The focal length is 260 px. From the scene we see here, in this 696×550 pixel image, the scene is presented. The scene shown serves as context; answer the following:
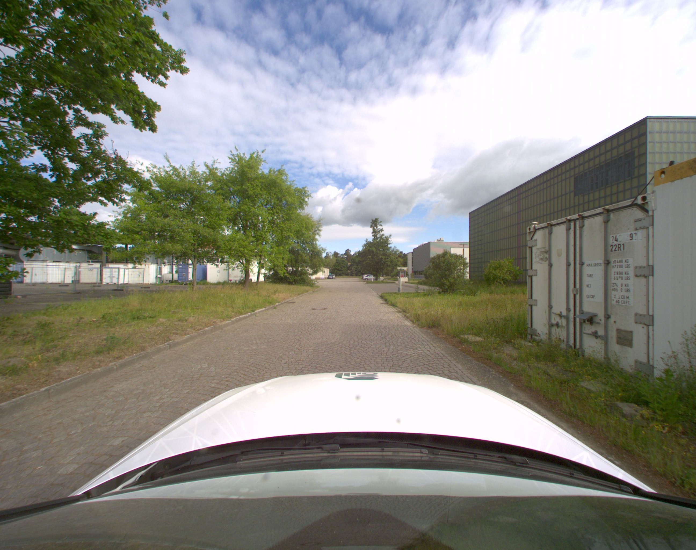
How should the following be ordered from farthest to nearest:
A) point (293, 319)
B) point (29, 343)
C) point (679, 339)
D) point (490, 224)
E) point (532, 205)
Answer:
point (490, 224), point (532, 205), point (293, 319), point (29, 343), point (679, 339)

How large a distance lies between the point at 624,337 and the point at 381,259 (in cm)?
5068

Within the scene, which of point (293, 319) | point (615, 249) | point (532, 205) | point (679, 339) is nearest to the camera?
point (679, 339)

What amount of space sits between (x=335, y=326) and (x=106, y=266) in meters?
46.3

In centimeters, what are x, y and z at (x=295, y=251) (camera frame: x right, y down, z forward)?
(-684, -255, 3111)

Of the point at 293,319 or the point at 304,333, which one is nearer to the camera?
the point at 304,333

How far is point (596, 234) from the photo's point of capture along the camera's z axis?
4192mm

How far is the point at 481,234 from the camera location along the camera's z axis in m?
34.3

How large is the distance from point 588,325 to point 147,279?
44.8m

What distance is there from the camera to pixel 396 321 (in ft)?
27.9

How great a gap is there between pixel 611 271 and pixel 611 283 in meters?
0.19

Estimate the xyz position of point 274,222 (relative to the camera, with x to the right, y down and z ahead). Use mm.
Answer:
(-6421, -4127, 21292)

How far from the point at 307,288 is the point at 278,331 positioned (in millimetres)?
18350

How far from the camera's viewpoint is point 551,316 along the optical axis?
5132 mm

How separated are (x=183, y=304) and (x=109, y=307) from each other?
2.73 meters

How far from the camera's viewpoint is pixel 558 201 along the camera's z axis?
21364mm

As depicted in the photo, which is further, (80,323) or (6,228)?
(80,323)

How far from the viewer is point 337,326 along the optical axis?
25.5 feet

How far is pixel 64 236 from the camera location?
606cm

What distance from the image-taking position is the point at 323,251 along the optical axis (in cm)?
2711

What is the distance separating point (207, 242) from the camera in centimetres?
1611

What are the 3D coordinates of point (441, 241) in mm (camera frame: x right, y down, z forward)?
(22741, -8150, 67224)

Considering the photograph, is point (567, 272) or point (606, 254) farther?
point (567, 272)
